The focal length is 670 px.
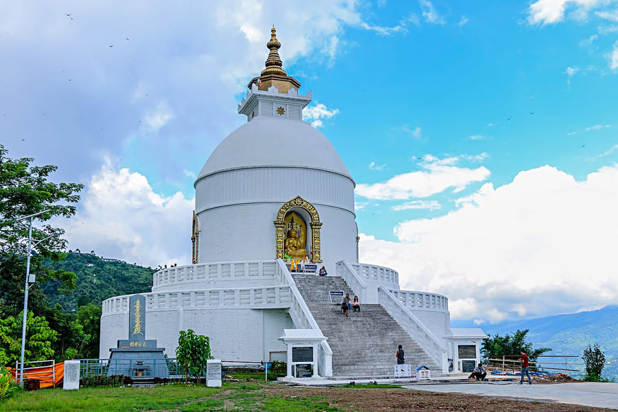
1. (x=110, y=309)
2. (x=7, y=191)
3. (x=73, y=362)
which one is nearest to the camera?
(x=73, y=362)

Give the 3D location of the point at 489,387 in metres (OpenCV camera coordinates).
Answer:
(4.72, 4.74, 17.61)

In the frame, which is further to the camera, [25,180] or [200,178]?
[200,178]

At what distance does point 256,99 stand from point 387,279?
39.0ft

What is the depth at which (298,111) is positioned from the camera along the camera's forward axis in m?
35.2

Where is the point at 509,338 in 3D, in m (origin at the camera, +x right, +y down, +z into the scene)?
(10.49, 6.93, 35.38)

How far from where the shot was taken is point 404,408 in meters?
12.5

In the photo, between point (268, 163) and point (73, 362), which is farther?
point (268, 163)

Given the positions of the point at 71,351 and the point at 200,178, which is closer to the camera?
the point at 71,351

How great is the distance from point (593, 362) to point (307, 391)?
15.6 metres

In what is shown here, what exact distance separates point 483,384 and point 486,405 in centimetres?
608

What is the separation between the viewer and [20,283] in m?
26.3

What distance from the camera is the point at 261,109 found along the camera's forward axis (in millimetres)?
34594

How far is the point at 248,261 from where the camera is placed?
27.8 m

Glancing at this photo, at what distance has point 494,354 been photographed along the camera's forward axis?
34.5m

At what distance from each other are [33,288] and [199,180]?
9.48 metres

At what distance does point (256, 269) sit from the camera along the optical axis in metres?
27.1

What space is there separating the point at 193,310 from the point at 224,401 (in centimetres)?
1095

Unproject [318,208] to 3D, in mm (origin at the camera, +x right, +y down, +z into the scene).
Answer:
(429, 111, 31250)

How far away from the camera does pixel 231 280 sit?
27094 millimetres

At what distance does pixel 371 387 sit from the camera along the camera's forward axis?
16984 mm

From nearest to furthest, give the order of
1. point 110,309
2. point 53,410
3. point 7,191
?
point 53,410
point 7,191
point 110,309

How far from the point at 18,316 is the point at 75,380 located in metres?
9.30
